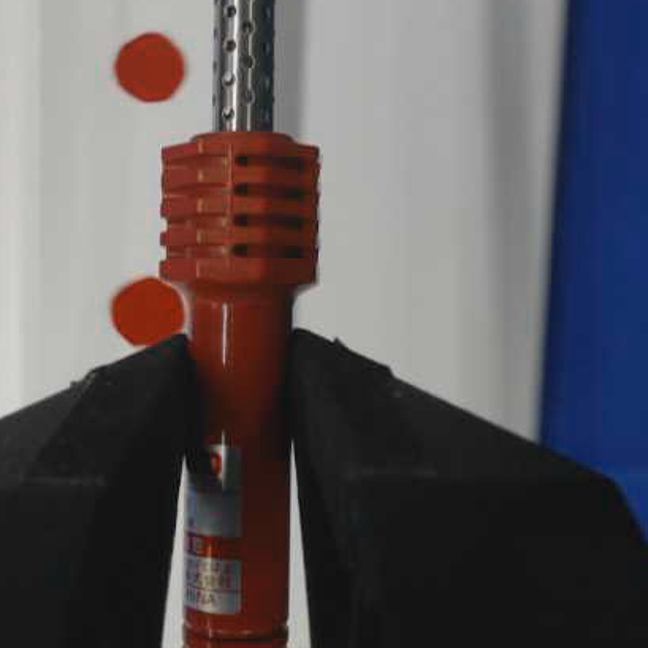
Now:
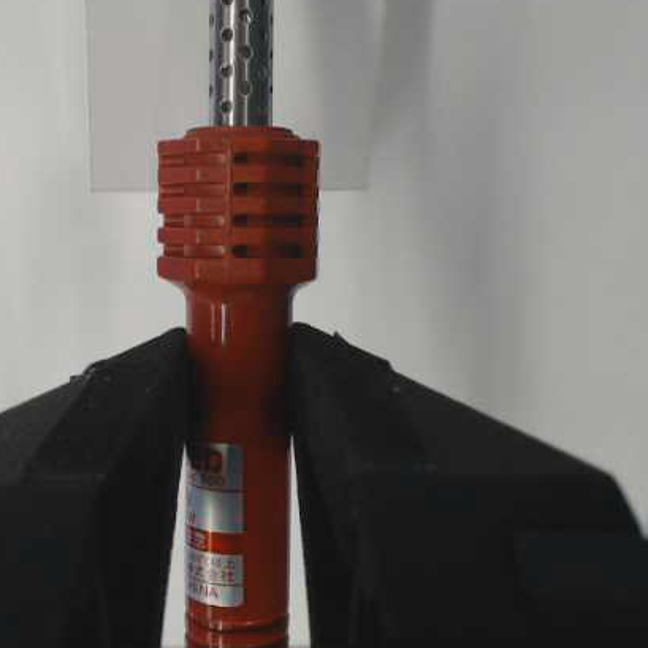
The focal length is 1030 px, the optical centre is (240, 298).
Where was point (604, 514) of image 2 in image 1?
on the gripper
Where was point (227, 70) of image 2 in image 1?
moved
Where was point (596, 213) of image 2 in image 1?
hidden
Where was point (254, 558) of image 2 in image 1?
moved
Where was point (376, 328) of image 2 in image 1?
hidden
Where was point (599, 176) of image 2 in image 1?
hidden
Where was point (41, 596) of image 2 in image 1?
on the gripper
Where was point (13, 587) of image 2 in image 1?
on the gripper
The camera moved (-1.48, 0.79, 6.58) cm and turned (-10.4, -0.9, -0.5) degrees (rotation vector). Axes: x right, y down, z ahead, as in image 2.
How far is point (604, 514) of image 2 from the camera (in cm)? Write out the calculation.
Match in image 1: it moves with the camera, so can't triangulate
Depth by eye ~ 8.1 cm
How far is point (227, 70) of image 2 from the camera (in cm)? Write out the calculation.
Match in image 1: it moved, so can't triangulate
Depth by eye ~ 15.3 cm
